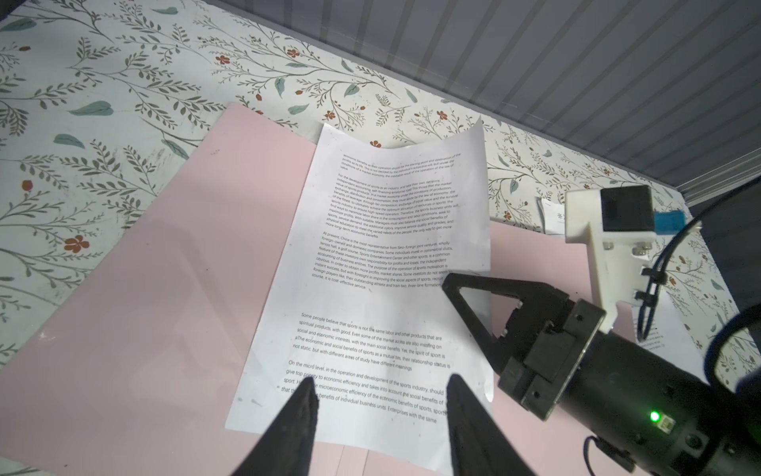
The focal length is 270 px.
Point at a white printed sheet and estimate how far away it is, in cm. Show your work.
Position in the image: (382, 256)
Endpoints: (351, 446), (415, 144)
Span in pixels = sqrt((415 - 351)^2 + (446 - 144)^2) = 309 px
Real span ≈ 31.0 cm
Depth = focal length * real span / span in pixels = 270 * 31.0 / 309 = 27.1 cm
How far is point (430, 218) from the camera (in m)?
0.288
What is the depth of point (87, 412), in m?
0.181
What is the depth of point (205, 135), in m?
0.287
